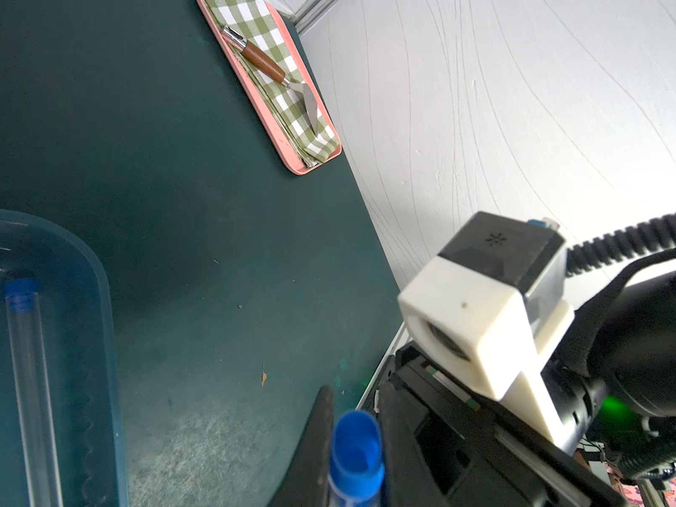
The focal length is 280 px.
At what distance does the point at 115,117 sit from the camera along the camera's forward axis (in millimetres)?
295

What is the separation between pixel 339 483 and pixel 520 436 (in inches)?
3.42

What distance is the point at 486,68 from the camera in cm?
52.5

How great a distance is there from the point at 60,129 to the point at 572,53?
71.3 centimetres

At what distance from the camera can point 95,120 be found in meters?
0.280

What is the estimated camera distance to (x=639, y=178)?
46.1 centimetres

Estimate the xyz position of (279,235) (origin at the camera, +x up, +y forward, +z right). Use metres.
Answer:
(0.026, 0.434, -0.087)

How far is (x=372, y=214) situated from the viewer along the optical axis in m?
0.727

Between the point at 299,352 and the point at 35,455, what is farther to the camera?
the point at 299,352

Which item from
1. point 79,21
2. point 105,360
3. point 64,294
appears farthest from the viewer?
point 79,21

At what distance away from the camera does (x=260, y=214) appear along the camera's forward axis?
0.415 metres

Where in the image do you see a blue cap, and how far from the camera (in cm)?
(355, 457), 7.4 cm

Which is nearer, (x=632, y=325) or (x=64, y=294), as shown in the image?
(x=632, y=325)

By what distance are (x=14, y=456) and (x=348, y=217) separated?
1.675ft

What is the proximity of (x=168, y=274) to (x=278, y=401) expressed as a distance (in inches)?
7.53

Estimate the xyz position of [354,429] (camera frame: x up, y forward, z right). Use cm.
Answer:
(-4.4, 7.6, 0.5)

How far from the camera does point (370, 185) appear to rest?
70.5 centimetres

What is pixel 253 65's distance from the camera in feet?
1.536
